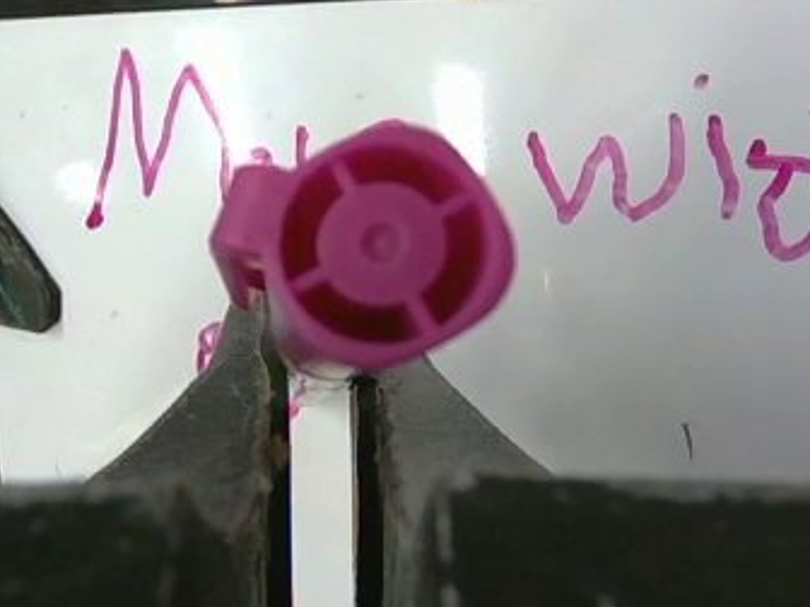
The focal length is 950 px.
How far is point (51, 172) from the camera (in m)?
0.23
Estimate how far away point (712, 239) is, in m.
0.16
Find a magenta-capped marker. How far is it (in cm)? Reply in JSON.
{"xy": [379, 249], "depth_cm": 7.2}
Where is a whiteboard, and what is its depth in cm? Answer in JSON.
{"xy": [808, 208], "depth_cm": 15.3}
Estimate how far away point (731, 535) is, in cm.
3.3
